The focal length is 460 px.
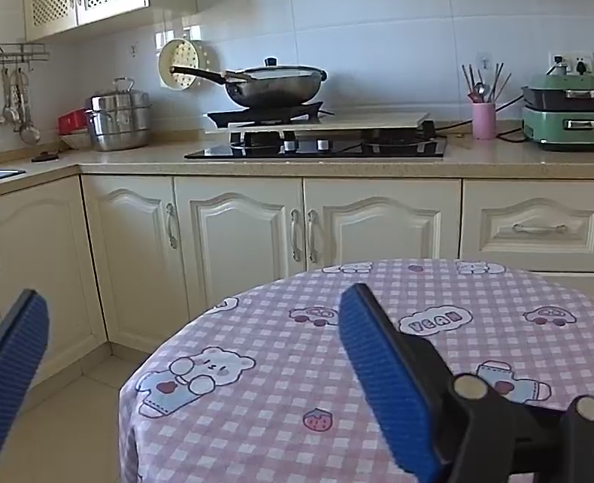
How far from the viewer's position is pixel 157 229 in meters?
1.41

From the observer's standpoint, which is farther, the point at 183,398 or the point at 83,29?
the point at 83,29

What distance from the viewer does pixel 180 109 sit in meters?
1.88

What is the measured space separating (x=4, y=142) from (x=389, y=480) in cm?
200.5

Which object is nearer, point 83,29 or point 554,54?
point 554,54

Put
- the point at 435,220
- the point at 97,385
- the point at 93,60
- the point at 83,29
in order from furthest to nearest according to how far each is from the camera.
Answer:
1. the point at 93,60
2. the point at 83,29
3. the point at 97,385
4. the point at 435,220

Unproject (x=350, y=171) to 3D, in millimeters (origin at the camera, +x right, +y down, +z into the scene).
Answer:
(132, -166, 1125)

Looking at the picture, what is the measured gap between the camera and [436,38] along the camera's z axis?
4.746ft

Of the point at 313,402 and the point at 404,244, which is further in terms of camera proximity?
the point at 404,244

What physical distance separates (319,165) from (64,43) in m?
1.58

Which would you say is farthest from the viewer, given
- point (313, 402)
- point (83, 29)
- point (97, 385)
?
point (83, 29)

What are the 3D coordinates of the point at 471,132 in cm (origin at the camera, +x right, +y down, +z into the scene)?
(59.6, -33.9, 145.0)

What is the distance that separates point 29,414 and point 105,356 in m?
0.41

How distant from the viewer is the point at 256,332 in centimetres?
54.4

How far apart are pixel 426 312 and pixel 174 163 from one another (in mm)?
951

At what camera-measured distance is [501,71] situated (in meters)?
1.40

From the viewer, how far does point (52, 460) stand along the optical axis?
1.13 m

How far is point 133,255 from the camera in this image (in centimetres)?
148.1

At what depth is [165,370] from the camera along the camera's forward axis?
46.3 centimetres

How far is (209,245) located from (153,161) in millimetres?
317

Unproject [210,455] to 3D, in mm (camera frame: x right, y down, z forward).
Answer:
(-62, 177, 347)

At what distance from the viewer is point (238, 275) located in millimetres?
1348

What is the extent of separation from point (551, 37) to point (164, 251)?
4.883 feet
